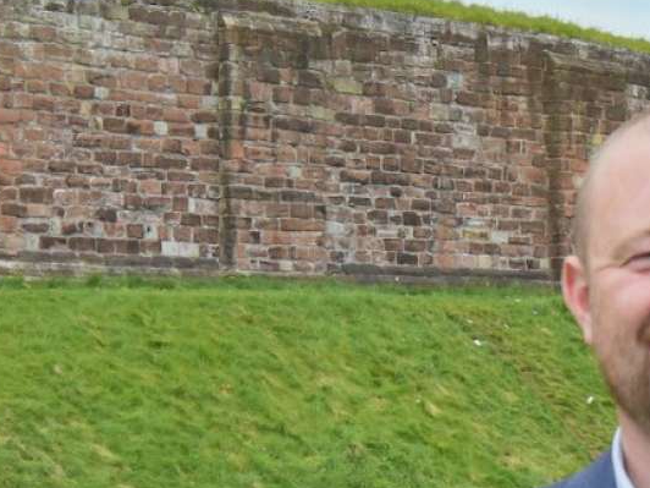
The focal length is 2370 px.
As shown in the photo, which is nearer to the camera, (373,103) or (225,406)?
(225,406)

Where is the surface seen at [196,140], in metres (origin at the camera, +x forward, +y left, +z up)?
(22.72, 1.23, 0.99)

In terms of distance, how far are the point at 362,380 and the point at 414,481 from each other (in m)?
1.80

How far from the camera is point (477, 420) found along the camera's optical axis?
64.9 feet

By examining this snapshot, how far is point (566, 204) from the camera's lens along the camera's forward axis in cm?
2550

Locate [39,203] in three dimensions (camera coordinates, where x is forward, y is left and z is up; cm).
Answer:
(2159, 257, 37)

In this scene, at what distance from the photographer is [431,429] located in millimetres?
19158

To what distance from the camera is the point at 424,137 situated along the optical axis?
2431 centimetres

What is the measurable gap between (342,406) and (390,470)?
1024 mm

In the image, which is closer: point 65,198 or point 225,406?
point 225,406

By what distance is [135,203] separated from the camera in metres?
22.2

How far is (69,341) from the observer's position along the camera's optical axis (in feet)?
61.0

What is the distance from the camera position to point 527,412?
20.4 m

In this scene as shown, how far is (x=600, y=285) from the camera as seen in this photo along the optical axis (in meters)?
3.18

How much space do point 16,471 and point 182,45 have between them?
741 cm

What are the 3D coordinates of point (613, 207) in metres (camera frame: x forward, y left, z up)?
(3.18, -0.39, 0.05)

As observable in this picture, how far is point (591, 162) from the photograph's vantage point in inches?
131

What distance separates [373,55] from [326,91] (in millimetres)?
741

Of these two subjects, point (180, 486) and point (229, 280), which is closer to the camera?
point (180, 486)

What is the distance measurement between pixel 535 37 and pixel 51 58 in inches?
244

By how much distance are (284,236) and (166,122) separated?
167 centimetres
